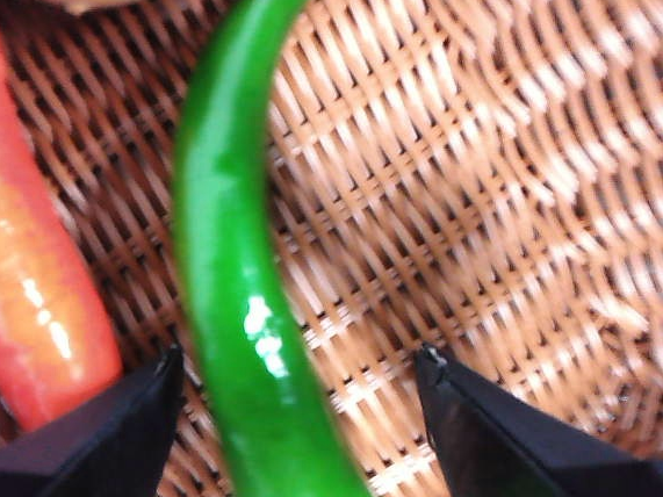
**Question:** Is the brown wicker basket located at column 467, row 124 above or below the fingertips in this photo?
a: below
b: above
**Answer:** b

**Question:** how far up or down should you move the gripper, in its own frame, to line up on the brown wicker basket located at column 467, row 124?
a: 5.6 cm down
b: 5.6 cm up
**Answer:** b

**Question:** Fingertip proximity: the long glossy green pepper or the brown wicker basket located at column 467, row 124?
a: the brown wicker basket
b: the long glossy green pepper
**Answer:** b

